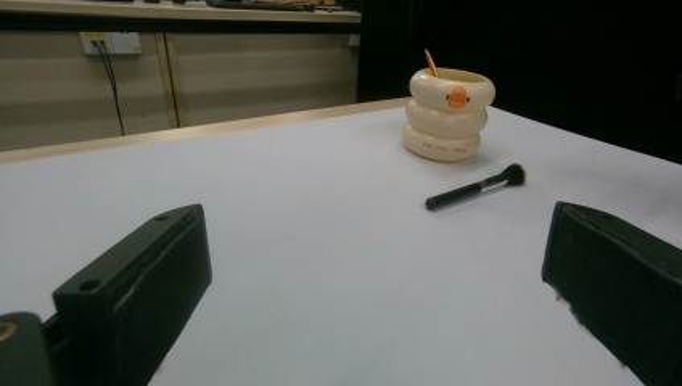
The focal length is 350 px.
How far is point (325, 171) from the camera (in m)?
0.392
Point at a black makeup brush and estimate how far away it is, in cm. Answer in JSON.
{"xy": [475, 187], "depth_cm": 36.5}
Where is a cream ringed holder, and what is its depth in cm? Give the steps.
Position in the image: (447, 114)
Edge pixels: (411, 99), (486, 121)
Size in pixels = √((486 - 411)² + (121 - 99)²) = 78 px
True size ≈ 9.5 cm
Distance from the camera = focal length × true size / size in pixels = 350 × 9.5 / 78 = 42.6 cm
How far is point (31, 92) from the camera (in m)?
1.130
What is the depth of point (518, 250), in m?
0.294
